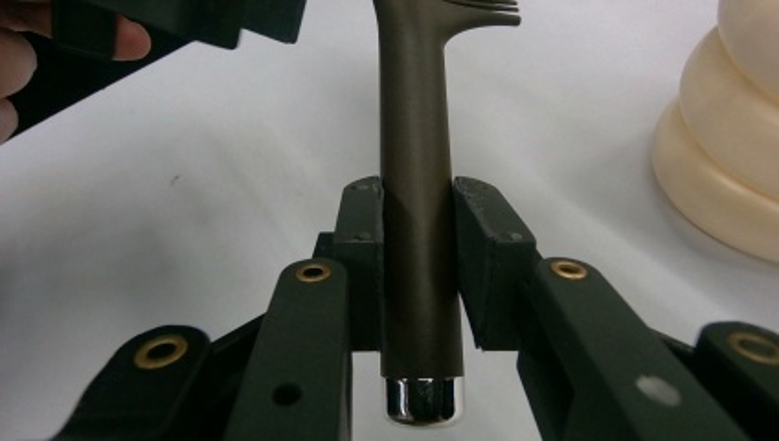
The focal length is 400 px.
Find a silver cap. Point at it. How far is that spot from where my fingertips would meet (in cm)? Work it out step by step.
Where the fingertips would meet: at (420, 243), depth: about 11.2 cm
Silver cap: at (423, 399), depth: about 8.1 cm
Forward = object depth - fingertip depth = 8.1 - 11.2 = -3.1 cm
Right of the fingertips: about -0.2 cm
Down from the fingertips: about 3.0 cm
Distance = sqrt(forward^2 + right^2 + down^2) = sqrt((-3.1)^2 + (-0.2)^2 + 3.0^2) = 4.3 cm
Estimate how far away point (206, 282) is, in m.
0.208
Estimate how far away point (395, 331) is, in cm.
8.4
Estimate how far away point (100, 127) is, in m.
0.303
